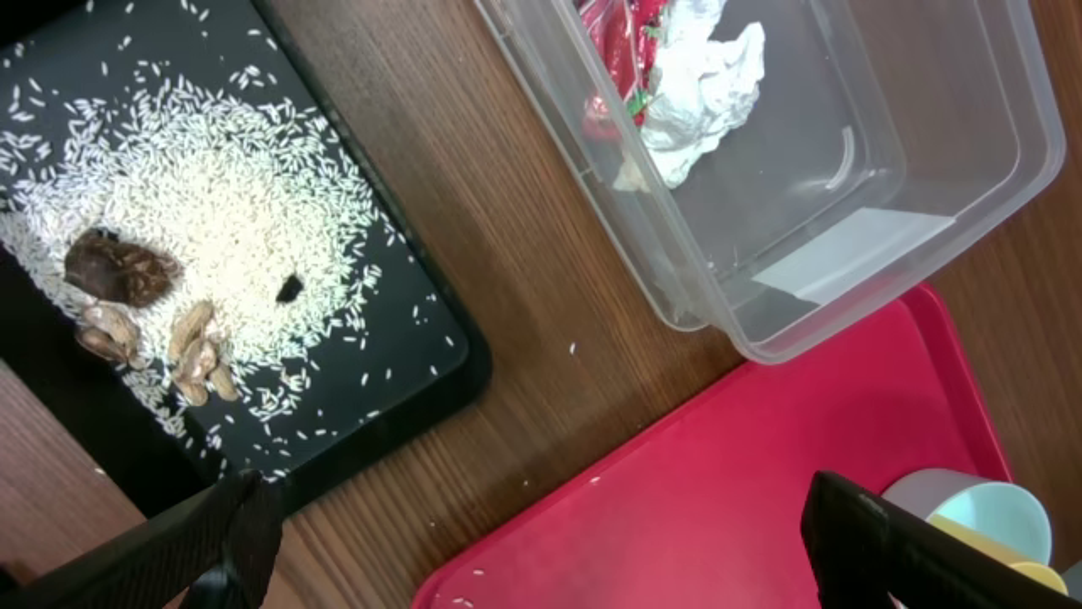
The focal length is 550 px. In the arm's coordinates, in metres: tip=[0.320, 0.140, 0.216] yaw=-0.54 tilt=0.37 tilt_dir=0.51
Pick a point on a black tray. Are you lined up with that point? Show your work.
Black tray: pixel (159, 471)
Going straight down, the gripper lands at: (466, 309)
Offset right in the image ~ -0.167 m
Offset up in the image ~ -0.085 m
Image right, in the arm's axes = (cos(yaw), sin(yaw)) = (cos(-0.54), sin(-0.54)) = (0.858, -0.514)
Image up, in the arm's axes = (-sin(yaw), cos(yaw)) = (0.514, 0.858)
Move = offset right * image right + offset up * image up = -0.167 * (0.858, -0.514) + (-0.085) * (0.514, 0.858) = (-0.187, 0.013) m
Target = tip + move = (0.320, 0.140) + (-0.187, 0.013) = (0.133, 0.153) m
Distance to move = sqrt((-0.187)**2 + 0.013**2) = 0.187 m
Lined up (within 0.02 m)? 0.187 >= 0.02, so no
